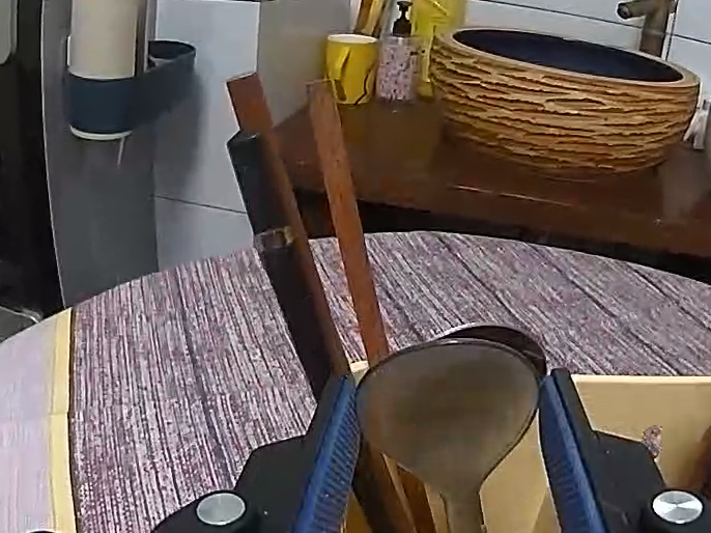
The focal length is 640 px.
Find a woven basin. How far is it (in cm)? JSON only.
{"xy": [564, 107], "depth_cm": 72.2}
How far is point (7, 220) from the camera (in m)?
0.61
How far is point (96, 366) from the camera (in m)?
0.36
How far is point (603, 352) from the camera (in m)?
0.46
